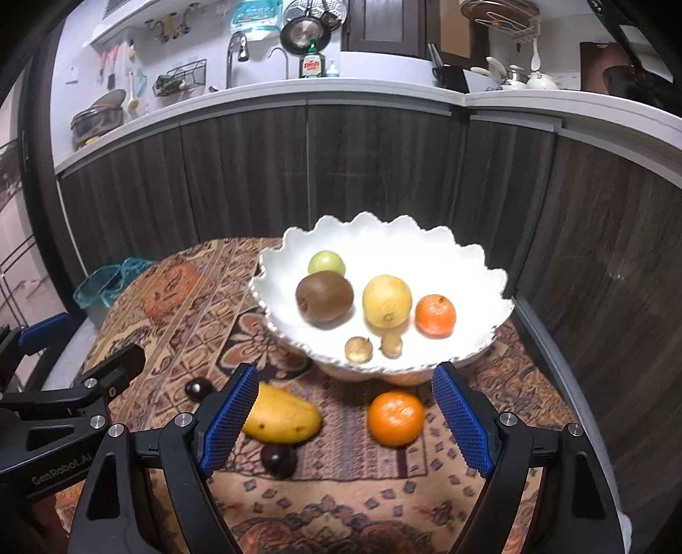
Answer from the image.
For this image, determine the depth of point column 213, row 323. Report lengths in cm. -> 29.0
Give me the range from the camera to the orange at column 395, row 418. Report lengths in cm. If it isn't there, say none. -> 17.5
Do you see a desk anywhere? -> yes
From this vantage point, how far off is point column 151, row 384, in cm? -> 20.6
